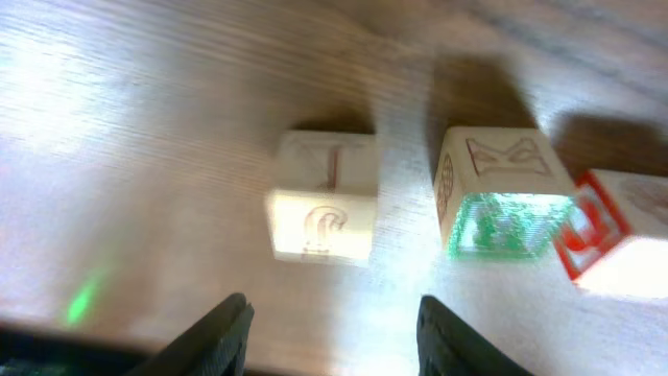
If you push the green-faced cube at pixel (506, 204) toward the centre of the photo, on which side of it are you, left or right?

right

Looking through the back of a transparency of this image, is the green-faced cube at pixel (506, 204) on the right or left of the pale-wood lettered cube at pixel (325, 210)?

left

